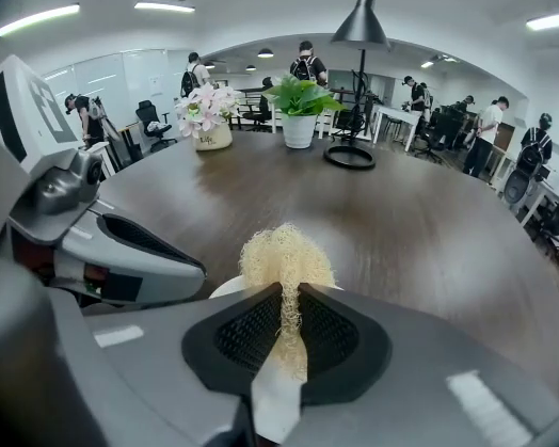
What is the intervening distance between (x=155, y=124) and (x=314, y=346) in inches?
166.52

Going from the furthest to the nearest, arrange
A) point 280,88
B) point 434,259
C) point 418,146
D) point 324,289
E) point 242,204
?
point 418,146, point 280,88, point 242,204, point 434,259, point 324,289

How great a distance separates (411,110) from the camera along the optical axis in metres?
2.389

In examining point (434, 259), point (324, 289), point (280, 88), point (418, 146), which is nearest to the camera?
point (324, 289)

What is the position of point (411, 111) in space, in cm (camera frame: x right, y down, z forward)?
(291.3, -245.1, 237.9)

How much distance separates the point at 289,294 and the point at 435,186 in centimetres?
42.0

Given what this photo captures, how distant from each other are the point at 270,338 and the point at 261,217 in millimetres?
155

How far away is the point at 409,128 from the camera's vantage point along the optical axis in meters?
2.418

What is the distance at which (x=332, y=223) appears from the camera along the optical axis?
211 mm

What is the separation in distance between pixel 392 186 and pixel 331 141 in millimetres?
300

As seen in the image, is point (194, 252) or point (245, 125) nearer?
point (194, 252)

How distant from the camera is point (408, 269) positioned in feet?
0.493

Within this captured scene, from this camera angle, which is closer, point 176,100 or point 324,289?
point 324,289

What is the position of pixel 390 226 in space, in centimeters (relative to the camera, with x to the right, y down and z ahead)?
(15.8, 0.8, 19.9)

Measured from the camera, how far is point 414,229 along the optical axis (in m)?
0.190

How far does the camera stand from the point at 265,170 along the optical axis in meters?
0.334

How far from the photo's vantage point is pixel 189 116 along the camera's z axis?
335 mm

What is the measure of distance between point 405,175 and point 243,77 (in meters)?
5.066

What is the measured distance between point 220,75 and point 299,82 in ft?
17.264

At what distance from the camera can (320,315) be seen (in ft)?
0.279

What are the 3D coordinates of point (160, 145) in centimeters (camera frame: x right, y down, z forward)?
(-267.8, -164.1, 291.7)

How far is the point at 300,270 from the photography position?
0.108 metres
